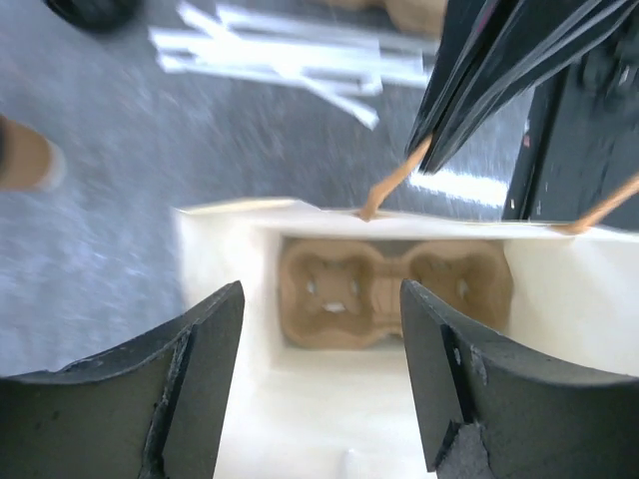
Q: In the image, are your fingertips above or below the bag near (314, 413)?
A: above
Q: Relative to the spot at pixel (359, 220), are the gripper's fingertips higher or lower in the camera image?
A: lower
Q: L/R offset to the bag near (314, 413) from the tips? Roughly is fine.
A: 5 mm left
